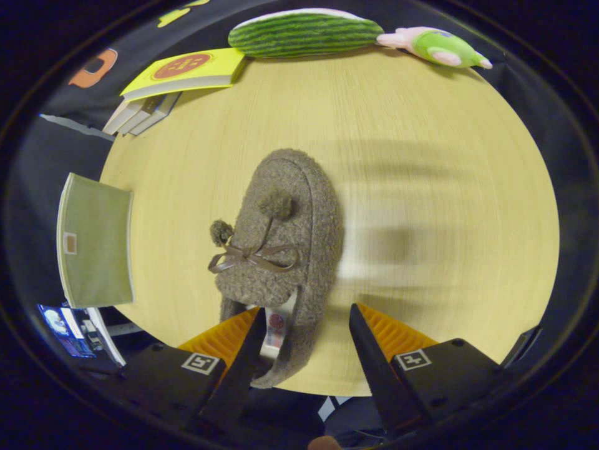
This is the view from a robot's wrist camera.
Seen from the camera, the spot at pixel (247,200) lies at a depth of 6.1 inches.
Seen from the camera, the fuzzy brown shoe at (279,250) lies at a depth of 5.2 inches.
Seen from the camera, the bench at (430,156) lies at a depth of 6.6 inches.
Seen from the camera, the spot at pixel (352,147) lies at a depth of 7.7 inches.
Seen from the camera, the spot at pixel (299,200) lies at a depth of 5.6 inches.
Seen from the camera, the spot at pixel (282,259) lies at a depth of 5.1 inches.
